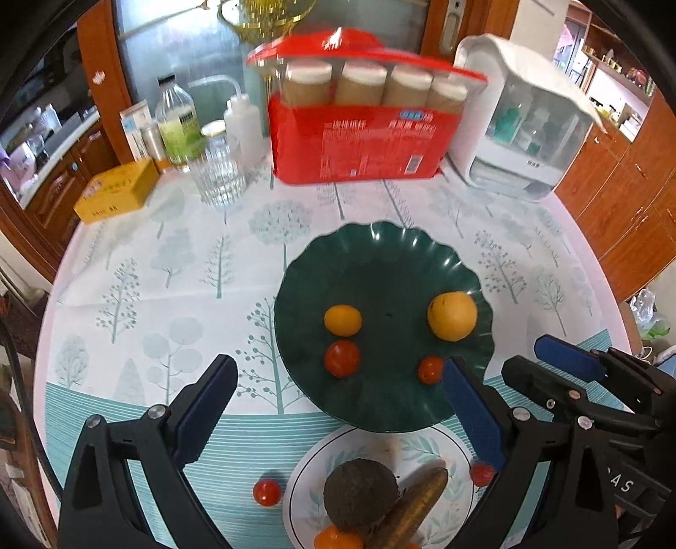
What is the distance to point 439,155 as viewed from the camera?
0.36m

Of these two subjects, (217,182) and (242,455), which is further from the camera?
(217,182)

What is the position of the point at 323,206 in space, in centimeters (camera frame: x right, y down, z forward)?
(-1.9, -11.5, 36.3)

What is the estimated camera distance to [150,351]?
240mm

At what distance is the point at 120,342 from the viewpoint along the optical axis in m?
0.24

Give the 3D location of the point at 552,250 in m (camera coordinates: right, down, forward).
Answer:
(0.413, -0.068, 0.366)

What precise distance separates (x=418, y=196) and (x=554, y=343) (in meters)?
0.32

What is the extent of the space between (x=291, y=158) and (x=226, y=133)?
152 mm

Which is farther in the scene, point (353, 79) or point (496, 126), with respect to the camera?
point (496, 126)

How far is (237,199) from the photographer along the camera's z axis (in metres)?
0.36

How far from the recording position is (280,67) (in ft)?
0.69

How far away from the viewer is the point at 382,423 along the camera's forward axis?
209mm

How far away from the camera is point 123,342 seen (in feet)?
0.78

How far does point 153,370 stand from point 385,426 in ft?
0.83

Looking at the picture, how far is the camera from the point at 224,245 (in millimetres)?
318

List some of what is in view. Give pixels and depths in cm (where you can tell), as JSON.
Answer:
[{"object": "dark round fruit", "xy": [359, 494], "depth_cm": 15.0}, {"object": "white dispenser", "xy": [524, 123], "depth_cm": 29.6}, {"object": "glass", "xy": [218, 169]}, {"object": "yellow box", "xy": [116, 190]}, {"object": "white plate", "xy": [423, 448], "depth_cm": 21.5}]

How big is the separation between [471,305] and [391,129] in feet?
0.82

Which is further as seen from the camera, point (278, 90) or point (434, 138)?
point (434, 138)
